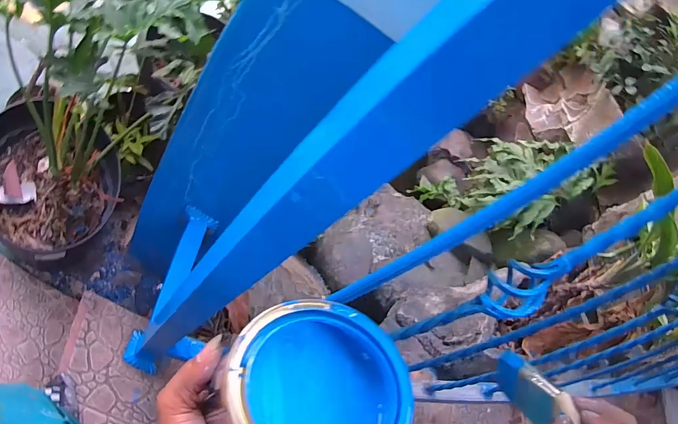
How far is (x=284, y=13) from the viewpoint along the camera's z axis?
430 mm

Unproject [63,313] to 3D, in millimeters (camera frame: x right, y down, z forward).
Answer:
(-684, 264, 818)

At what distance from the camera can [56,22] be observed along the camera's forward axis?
393mm

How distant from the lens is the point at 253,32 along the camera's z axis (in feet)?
1.496

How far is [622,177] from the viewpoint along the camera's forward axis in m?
1.204

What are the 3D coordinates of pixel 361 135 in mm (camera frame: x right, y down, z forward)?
(10, -35, 185)

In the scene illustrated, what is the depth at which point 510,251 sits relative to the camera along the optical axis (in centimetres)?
137.7

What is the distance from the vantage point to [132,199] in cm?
104.6

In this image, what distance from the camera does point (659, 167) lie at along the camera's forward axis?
614 mm

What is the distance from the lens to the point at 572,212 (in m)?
1.576

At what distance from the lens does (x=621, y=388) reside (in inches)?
26.52

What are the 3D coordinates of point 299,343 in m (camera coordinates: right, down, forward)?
(-0.026, 0.081, 0.244)

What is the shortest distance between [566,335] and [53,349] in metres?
1.227
